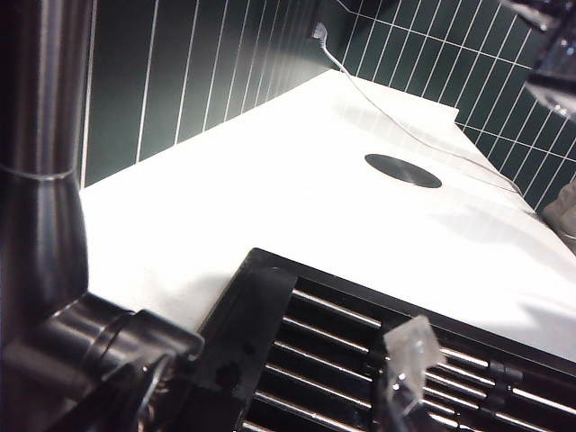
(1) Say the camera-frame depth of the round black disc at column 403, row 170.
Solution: Approximately 33.7 inches.
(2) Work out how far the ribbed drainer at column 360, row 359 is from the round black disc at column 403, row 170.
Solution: Approximately 21.6 inches.
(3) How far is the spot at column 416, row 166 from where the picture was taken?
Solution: Approximately 35.8 inches.
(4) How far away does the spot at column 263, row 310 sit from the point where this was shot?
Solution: Approximately 12.7 inches.
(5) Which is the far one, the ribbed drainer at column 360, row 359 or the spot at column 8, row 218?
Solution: The ribbed drainer at column 360, row 359.
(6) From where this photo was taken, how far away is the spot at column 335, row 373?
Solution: Approximately 15.1 inches.
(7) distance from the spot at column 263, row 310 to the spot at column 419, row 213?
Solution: Approximately 15.7 inches.
